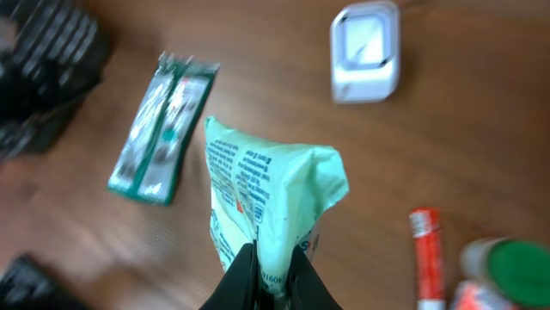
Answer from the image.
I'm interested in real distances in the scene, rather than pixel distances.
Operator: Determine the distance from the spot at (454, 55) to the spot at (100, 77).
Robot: 0.714 m
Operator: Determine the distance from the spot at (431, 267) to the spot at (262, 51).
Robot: 0.459 m
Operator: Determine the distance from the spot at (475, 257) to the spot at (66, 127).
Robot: 0.782 m
